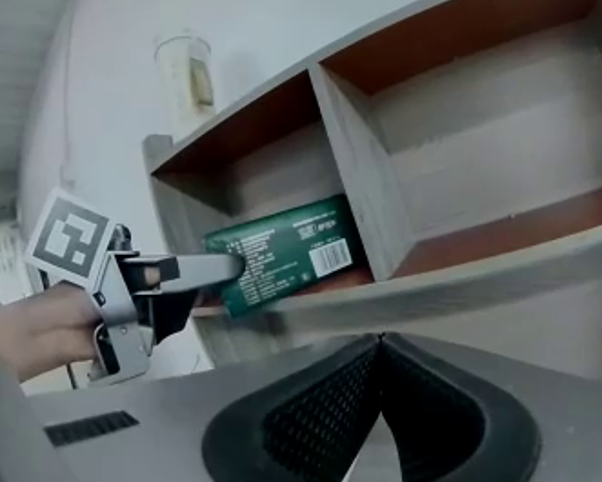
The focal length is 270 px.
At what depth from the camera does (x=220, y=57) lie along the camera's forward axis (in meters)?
0.441

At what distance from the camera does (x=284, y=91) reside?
258 mm

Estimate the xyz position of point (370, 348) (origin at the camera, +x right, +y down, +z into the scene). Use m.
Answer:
(0.024, 0.041, 0.100)

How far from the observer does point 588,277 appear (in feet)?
0.690

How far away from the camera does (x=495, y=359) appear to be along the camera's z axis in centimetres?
7.3

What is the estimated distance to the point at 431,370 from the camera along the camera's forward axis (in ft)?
0.247

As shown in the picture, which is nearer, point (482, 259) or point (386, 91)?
point (482, 259)

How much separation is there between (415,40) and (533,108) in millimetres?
157

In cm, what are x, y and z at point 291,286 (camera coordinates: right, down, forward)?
(-1.0, 4.8, 30.0)

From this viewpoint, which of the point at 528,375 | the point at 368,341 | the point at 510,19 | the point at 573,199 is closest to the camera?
the point at 528,375

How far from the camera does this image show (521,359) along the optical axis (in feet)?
0.933

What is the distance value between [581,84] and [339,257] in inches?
13.51

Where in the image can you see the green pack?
[282,250]

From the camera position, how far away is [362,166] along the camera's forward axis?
0.243m

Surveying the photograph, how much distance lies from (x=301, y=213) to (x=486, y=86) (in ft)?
0.841

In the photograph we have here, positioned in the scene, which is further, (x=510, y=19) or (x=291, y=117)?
(x=291, y=117)

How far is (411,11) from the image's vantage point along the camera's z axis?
0.508 feet

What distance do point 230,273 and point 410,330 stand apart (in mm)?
252
